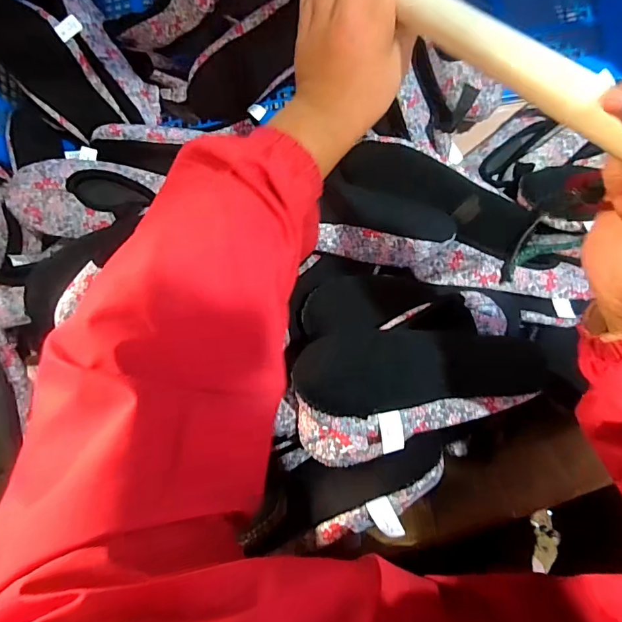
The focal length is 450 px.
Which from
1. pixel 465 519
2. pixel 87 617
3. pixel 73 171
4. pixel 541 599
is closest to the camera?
pixel 87 617

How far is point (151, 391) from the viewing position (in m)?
0.23

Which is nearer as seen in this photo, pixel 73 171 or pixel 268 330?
pixel 268 330

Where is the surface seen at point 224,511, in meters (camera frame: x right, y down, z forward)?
(-0.046, 0.107, 0.240)

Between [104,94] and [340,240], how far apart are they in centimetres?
46.5

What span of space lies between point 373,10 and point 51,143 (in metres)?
0.70

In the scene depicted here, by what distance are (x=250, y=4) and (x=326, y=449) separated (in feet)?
2.23

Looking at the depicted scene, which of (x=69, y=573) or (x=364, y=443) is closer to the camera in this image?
(x=69, y=573)

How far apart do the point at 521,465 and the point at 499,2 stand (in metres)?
0.69

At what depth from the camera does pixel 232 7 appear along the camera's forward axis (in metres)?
0.69

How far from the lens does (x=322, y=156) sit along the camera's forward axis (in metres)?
0.32

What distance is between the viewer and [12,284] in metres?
0.53

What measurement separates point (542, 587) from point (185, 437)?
330 mm

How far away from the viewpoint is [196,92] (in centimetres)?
72.7

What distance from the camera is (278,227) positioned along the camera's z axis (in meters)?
0.29

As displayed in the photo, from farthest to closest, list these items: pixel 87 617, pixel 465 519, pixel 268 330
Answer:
pixel 465 519 → pixel 268 330 → pixel 87 617

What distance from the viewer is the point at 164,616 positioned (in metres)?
0.17

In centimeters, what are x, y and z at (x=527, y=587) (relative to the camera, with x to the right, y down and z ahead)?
(18.0, 22.9, 37.0)

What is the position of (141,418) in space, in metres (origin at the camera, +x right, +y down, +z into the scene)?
(-0.082, 0.052, 0.218)

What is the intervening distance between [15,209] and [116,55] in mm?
299

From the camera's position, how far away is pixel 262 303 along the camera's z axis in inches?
11.42

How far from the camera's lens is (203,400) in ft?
0.81

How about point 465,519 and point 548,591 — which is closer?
point 548,591
